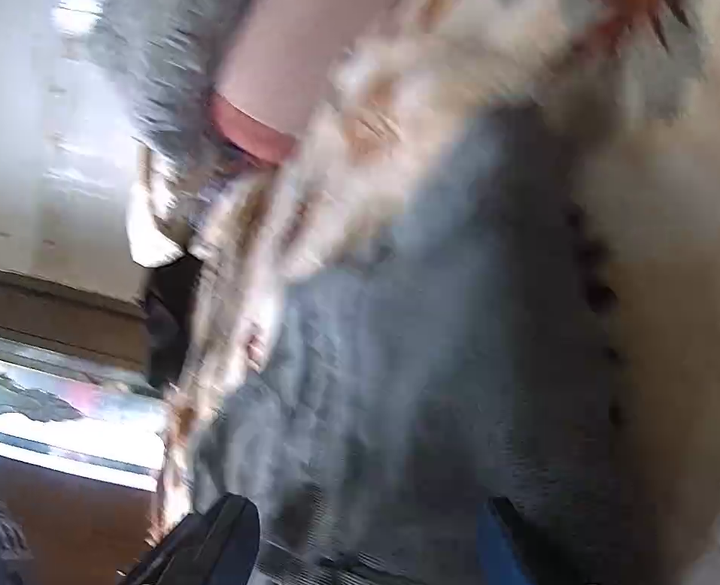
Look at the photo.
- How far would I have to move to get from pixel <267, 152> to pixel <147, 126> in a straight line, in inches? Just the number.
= 8.6
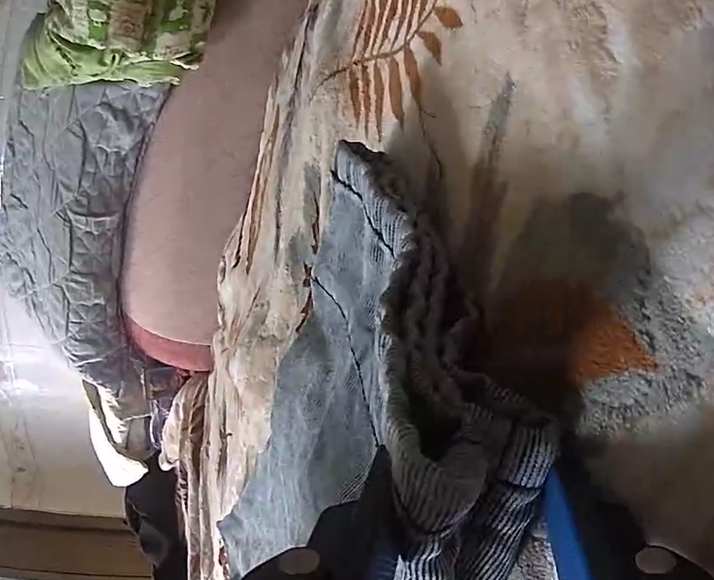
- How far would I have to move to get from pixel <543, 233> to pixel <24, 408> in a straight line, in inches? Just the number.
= 60.8
